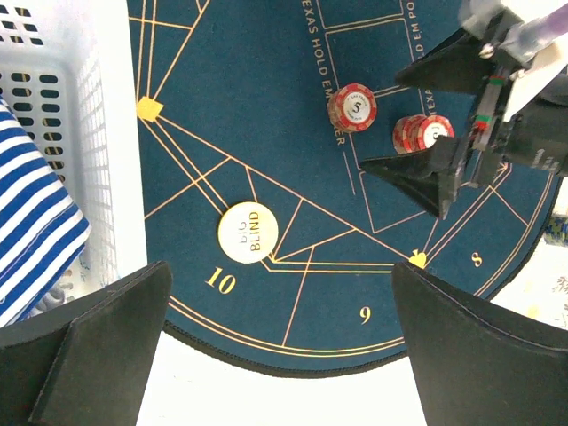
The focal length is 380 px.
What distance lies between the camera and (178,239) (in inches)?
11.79

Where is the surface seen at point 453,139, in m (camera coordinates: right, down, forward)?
(0.092, -0.040, 0.207)

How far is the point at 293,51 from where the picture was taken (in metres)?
0.322

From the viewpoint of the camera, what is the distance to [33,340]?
71 mm

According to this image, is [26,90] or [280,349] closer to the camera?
[26,90]

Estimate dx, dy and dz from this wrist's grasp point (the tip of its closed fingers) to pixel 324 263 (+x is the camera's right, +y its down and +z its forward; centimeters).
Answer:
(3.7, 2.5, 19.8)

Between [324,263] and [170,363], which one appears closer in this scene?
[170,363]

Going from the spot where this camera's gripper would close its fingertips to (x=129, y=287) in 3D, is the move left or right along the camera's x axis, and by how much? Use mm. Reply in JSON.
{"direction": "left", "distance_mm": 45}

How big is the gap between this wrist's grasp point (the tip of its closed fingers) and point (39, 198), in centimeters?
12.9

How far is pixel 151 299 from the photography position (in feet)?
0.417

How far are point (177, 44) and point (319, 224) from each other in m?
0.185

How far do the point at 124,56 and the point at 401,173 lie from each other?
0.186 meters

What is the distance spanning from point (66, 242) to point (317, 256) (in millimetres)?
209

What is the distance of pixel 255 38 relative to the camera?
12.19 inches

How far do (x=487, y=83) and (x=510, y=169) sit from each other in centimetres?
26.4

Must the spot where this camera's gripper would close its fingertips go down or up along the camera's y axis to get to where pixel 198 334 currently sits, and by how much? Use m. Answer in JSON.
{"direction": "down", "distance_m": 0.078}

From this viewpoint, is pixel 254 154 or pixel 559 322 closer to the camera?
pixel 254 154

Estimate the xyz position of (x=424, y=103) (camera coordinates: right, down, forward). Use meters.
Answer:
(0.139, -0.108, 0.376)

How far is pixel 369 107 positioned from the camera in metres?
0.334

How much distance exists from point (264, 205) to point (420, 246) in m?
0.172

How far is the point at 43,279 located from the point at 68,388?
0.133 m

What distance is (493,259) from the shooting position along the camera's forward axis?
42.3cm

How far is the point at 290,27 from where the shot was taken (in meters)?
0.320

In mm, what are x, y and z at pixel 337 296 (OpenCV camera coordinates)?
(50, 78, 355)

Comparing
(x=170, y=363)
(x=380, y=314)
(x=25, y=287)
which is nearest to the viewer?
(x=25, y=287)

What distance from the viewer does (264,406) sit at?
340mm

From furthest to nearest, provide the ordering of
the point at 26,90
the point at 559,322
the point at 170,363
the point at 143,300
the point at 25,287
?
the point at 559,322
the point at 170,363
the point at 26,90
the point at 25,287
the point at 143,300
